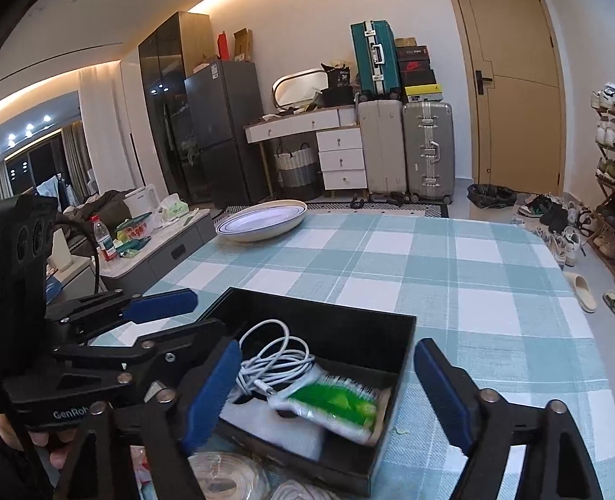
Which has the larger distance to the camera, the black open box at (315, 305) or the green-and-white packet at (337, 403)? black open box
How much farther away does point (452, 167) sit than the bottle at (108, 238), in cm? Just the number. 70.5
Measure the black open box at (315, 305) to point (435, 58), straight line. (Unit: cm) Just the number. 233.3
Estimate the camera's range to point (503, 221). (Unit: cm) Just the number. 96.1
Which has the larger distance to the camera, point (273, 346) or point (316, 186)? point (316, 186)
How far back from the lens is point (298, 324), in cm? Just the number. 22.5
